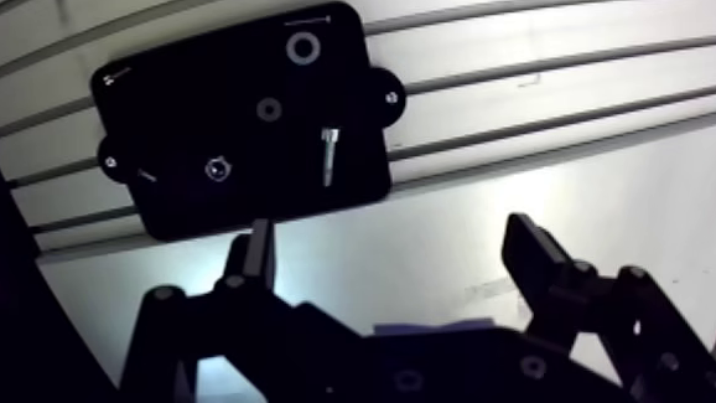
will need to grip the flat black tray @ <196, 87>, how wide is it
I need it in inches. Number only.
6.0
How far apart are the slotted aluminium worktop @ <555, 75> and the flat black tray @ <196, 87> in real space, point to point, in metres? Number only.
0.276
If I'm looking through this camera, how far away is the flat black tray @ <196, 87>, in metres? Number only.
0.334
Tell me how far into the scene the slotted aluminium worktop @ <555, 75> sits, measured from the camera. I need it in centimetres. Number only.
33.3
